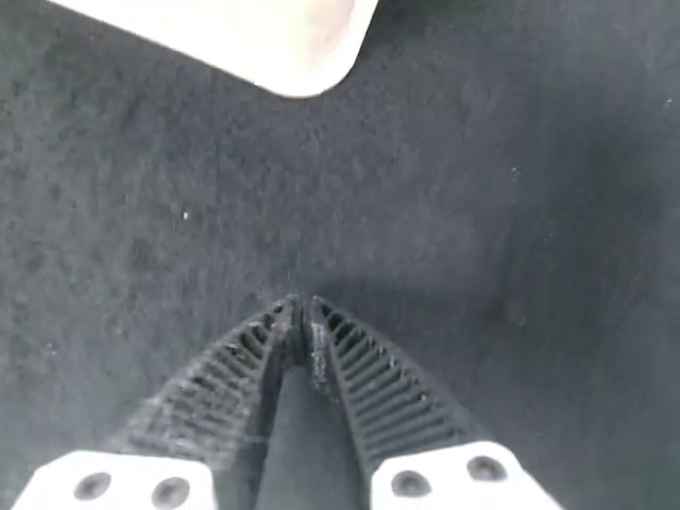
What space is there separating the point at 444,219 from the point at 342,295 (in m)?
0.041

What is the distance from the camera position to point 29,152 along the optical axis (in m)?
0.143

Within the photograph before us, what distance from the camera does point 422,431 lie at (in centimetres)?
8.8

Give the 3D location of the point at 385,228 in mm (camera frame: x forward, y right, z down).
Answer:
(152, 11, -8)

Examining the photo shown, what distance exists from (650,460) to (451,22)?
6.12 inches

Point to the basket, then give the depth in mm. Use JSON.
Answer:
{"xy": [267, 44], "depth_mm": 146}

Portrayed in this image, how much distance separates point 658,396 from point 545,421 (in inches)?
1.51

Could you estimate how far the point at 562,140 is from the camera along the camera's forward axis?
0.157 m

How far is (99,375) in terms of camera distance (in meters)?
0.136

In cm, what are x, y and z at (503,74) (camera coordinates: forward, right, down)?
(15.7, 5.0, -5.9)

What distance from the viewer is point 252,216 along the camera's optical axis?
0.487 feet

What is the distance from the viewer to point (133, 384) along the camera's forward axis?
0.447 feet

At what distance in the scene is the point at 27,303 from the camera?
0.441 feet

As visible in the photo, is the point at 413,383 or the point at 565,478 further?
the point at 565,478

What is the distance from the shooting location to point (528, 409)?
153mm

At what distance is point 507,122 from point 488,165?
0.051 feet

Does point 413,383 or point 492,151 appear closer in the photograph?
point 413,383
